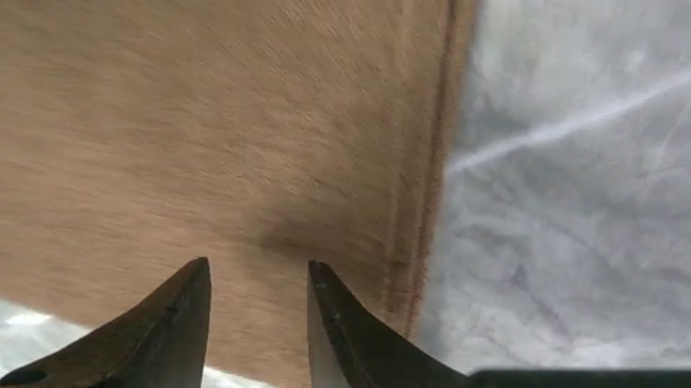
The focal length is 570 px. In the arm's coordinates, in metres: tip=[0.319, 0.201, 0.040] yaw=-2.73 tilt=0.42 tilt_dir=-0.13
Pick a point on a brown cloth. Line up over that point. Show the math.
Brown cloth: pixel (88, 76)
Where the gripper would land: (279, 235)
Offset right in the image ≈ -0.053 m
Offset up in the image ≈ 0.041 m
Image right, in the arm's axes = (cos(yaw), sin(yaw)) = (cos(-2.73), sin(-2.73)) = (-0.916, -0.400)
Image up, in the arm's axes = (-sin(yaw), cos(yaw)) = (0.400, -0.916)
Move = offset right × image right + offset up × image up = -0.053 × (-0.916, -0.400) + 0.041 × (0.400, -0.916) = (0.065, -0.016) m
Goal = tip + move = (0.319, 0.201) + (0.065, -0.016) = (0.384, 0.185) m
Length of the move = √(0.065² + (-0.016)²) = 0.067 m
Lined up before moving (within 0.02 m)? 0.067 ≥ 0.02, so no
